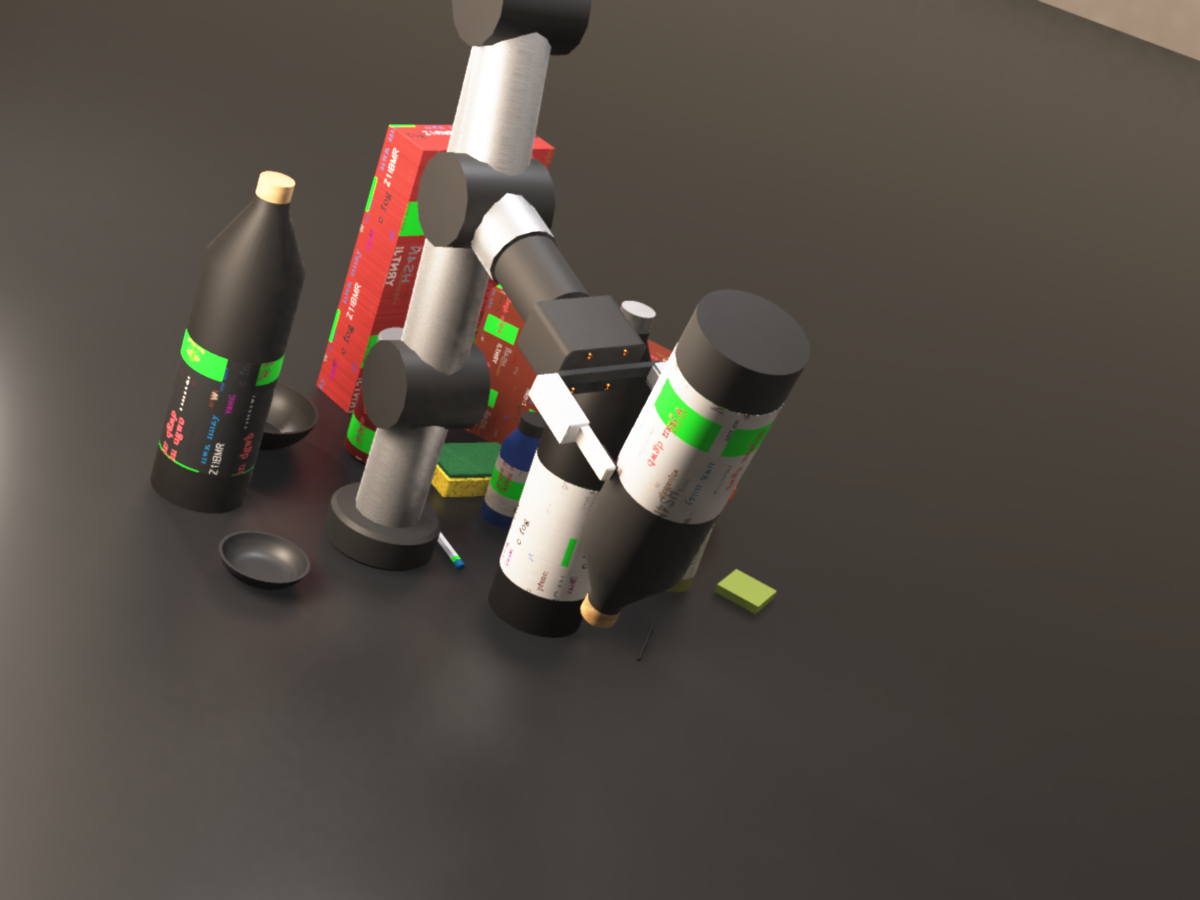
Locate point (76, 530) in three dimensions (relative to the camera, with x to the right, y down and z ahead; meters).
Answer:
(-0.448, 0.069, 1.859)

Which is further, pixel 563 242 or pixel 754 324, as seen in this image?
pixel 563 242

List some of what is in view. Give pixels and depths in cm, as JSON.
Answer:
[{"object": "tile", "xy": [745, 591], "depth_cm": 211.0}, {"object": "bowl", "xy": [263, 559], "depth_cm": 190.2}]

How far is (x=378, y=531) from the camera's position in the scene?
1.943 meters

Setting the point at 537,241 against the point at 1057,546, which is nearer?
the point at 537,241

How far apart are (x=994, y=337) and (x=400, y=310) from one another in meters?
1.096

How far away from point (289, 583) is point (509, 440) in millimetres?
303

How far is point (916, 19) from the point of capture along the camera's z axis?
4.507 m

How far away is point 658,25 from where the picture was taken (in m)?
3.851

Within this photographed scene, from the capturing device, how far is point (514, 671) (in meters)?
1.876

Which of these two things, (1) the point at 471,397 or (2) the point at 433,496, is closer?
(1) the point at 471,397

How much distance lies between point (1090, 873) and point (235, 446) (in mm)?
834

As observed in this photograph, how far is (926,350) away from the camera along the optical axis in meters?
2.854

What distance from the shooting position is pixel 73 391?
6.783 feet

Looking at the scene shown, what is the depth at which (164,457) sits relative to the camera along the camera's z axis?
1.938 metres

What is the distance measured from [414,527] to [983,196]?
183.0 cm

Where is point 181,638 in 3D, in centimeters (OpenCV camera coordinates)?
(-34.1, 15.3, 176.7)

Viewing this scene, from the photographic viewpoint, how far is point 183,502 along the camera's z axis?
1941mm
